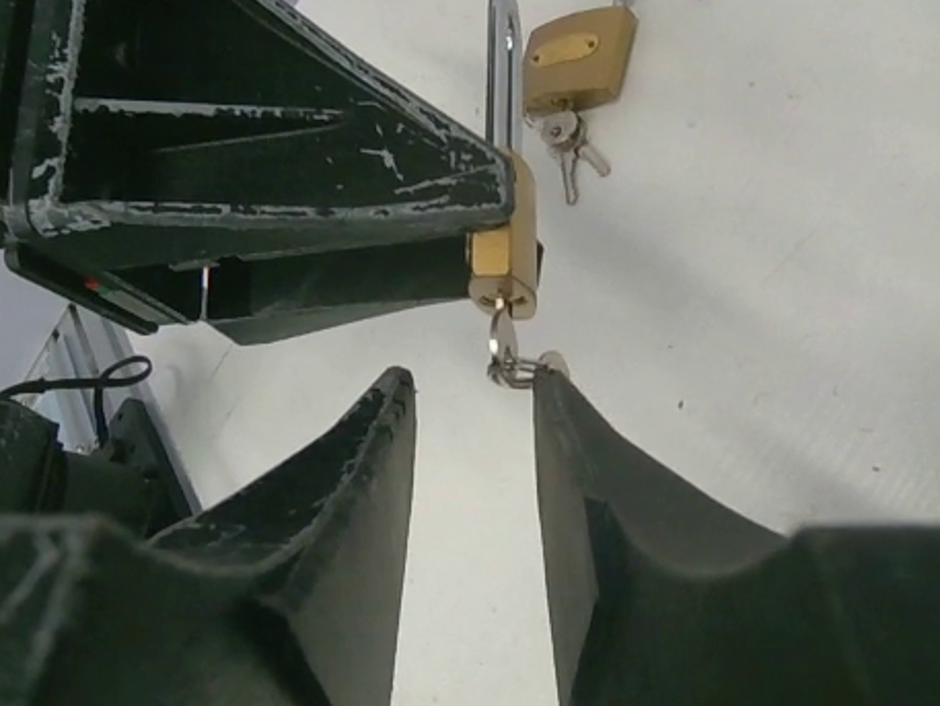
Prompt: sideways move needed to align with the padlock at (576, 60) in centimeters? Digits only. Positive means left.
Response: -4.4

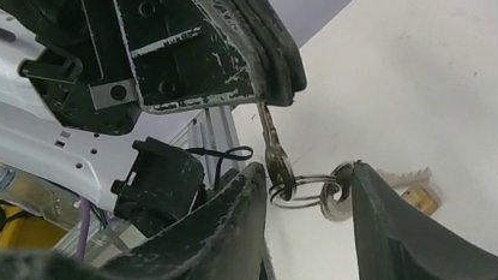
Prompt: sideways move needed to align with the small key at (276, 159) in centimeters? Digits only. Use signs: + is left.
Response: 1.0

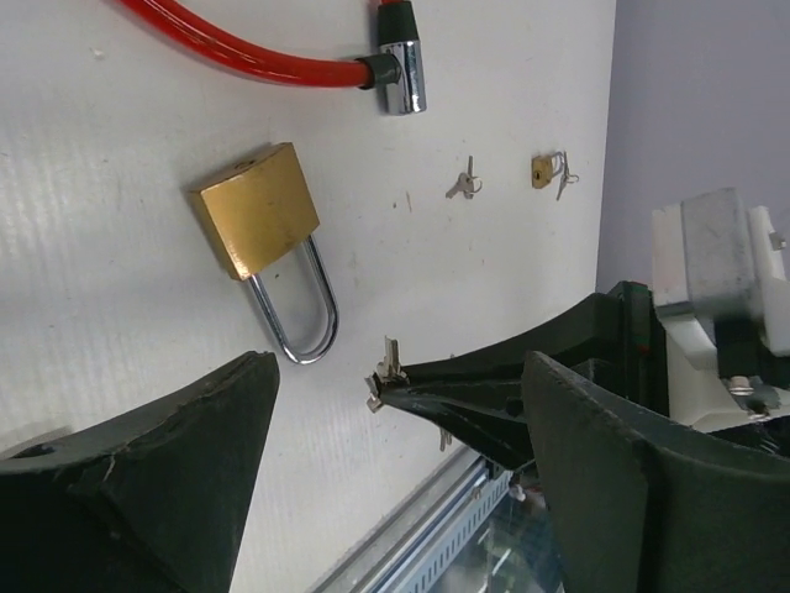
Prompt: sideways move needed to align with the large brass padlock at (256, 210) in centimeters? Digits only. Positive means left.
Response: 6.4

